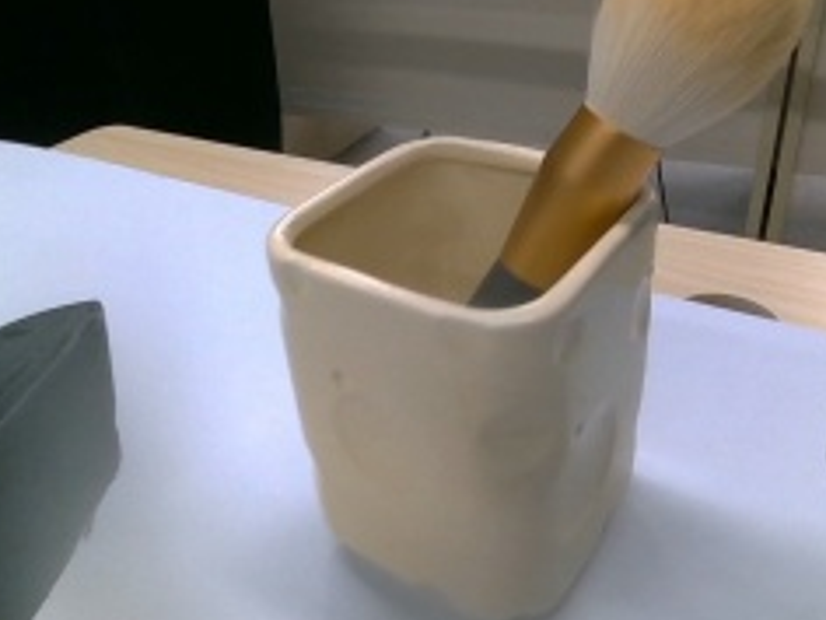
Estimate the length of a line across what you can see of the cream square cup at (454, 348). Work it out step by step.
Real size ~ 12.8 cm
Edges: (440, 591), (466, 143)
Size in pixels = sqrt((466 - 440)**2 + (591 - 143)**2) = 449 px
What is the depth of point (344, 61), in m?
1.708
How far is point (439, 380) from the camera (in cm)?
16.5
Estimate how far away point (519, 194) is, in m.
0.223
